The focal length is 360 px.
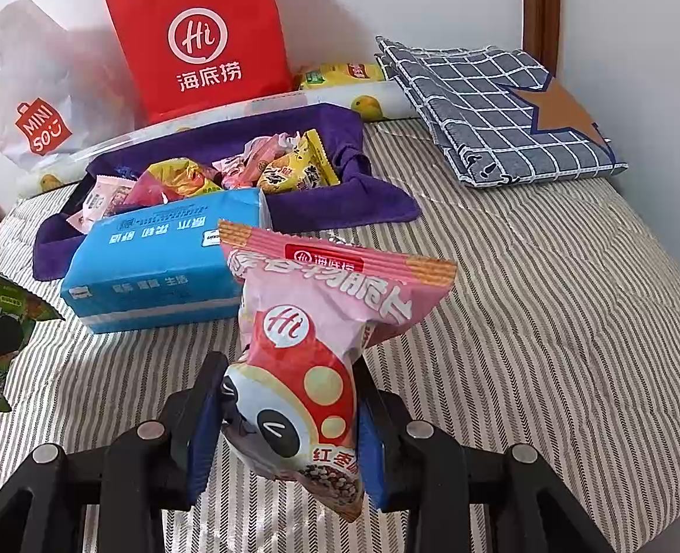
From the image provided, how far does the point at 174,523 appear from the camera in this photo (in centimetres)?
14.9

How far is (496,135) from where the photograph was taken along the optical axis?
357 millimetres

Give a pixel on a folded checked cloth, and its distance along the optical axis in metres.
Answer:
(493, 108), 0.395 metres

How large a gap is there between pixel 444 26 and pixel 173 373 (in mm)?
647

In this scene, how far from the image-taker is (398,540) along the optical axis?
147 mm

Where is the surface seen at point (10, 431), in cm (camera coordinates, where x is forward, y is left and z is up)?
(17.2, 25.1, -12.7)

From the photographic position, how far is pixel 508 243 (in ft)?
0.94

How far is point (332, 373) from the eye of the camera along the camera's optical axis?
0.291ft

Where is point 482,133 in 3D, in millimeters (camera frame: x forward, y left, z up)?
(354, -161, 154)

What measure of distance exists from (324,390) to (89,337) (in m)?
0.25

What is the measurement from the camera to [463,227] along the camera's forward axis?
0.30 m

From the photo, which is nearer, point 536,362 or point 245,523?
point 245,523

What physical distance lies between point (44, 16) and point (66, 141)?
216 millimetres

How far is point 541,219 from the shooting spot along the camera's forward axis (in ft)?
1.00

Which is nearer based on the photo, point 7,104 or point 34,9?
point 34,9

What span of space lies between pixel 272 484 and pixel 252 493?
0.041ft

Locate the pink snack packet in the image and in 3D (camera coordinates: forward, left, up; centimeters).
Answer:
(319, 349), at (8.9, 0.5, -1.8)

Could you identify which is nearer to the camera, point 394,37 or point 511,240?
point 511,240

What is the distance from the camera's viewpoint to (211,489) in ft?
0.54
